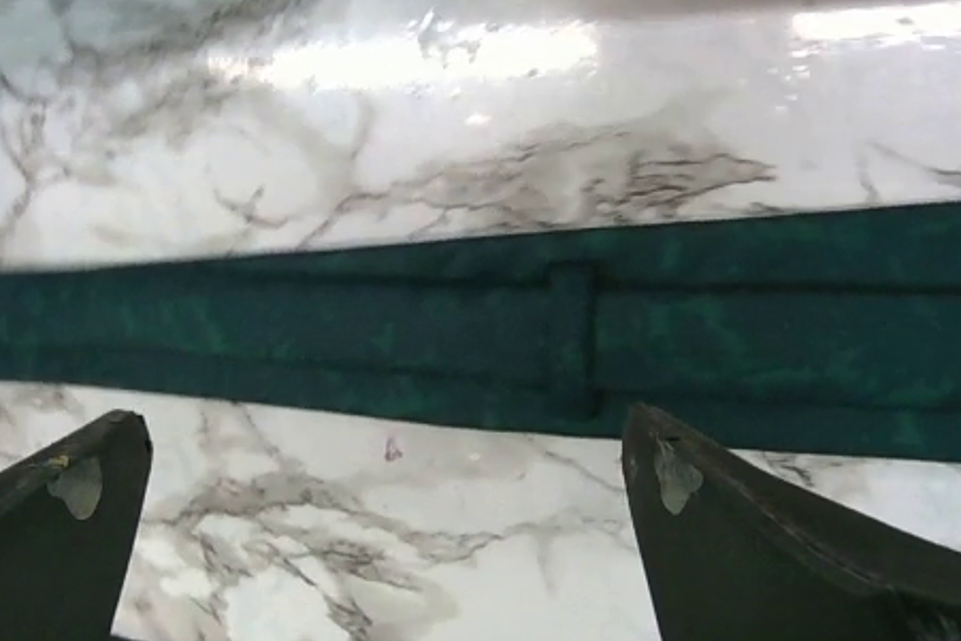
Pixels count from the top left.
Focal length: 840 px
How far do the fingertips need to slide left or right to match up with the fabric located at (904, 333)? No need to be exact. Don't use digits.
Right fourteen centimetres.
